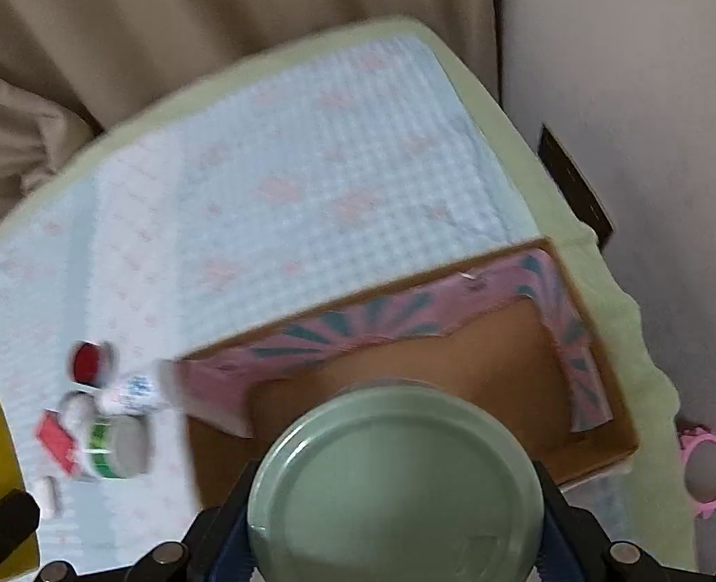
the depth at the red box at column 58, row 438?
39.6 centimetres.

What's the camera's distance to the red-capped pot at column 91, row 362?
43.1 centimetres.

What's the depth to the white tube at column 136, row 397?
38.5 centimetres.

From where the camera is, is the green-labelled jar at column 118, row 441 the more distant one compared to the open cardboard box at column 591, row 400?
Yes.

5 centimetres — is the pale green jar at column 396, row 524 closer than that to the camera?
No.

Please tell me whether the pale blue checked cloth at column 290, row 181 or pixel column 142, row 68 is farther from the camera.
Pixel column 142, row 68.

